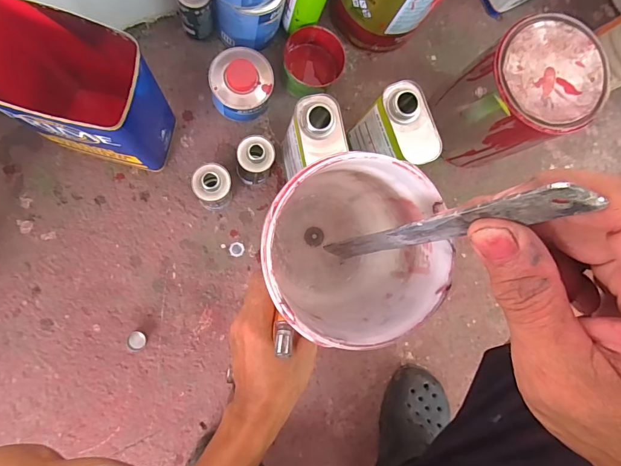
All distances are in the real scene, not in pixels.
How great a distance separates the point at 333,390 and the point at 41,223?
541 millimetres

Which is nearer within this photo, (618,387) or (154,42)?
(618,387)

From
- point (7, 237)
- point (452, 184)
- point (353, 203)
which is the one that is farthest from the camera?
point (452, 184)

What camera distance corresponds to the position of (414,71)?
2.364ft

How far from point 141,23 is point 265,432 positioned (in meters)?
0.64

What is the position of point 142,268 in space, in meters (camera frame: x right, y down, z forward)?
(-0.270, 0.056, 0.615)

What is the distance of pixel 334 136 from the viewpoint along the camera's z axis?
1.657 feet

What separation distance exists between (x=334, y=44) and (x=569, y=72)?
0.34 m

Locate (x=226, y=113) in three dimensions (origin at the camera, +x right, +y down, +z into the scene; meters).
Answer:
(-0.141, -0.201, 0.639)

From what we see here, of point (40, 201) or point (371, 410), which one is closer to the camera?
point (40, 201)

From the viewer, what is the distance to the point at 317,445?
650 mm

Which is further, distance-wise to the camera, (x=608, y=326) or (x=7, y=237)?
(x=7, y=237)

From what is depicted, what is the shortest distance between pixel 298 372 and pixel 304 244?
119 mm

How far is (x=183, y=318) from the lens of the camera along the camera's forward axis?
24.48 inches

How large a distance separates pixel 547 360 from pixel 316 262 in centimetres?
17.5

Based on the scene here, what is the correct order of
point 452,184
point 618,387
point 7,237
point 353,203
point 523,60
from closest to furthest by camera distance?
point 618,387 → point 353,203 → point 523,60 → point 7,237 → point 452,184

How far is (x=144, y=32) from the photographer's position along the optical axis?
2.047 feet

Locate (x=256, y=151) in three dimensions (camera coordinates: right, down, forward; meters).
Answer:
(-0.077, -0.116, 0.542)

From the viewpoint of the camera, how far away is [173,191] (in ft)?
2.06

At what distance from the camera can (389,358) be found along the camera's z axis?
26.84 inches

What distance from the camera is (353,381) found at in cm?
67.0

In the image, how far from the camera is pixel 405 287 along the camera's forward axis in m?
0.24

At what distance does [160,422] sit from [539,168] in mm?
797
